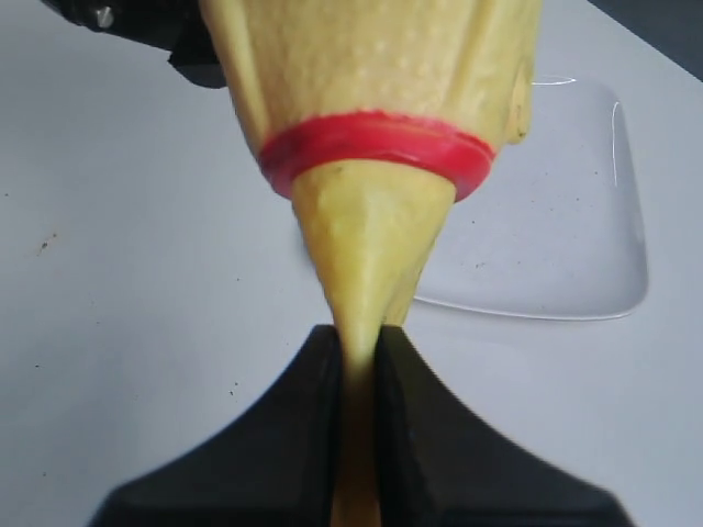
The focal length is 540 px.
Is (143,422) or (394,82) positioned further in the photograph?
(143,422)

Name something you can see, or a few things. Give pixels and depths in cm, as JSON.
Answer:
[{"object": "plate", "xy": [571, 220], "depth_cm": 40.8}]

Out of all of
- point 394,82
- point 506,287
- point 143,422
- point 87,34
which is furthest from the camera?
point 87,34

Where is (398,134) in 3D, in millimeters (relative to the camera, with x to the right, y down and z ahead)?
(9, -21, 107)

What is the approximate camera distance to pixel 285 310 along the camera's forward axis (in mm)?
365

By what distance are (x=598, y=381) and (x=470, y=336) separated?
3.31 inches

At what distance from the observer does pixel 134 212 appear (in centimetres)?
40.0

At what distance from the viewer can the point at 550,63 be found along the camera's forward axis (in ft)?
1.640

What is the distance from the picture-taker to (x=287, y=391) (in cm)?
8.6

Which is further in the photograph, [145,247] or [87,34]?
[87,34]

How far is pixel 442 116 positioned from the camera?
0.108 metres

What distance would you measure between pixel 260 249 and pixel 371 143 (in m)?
0.291

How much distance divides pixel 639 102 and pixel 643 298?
199 millimetres

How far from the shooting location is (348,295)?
0.110m

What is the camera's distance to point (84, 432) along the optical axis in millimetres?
322

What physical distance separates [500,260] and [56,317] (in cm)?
30.3

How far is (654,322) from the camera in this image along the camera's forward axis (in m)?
0.374

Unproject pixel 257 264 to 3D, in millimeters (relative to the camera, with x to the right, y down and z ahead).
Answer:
(-65, 16, 382)
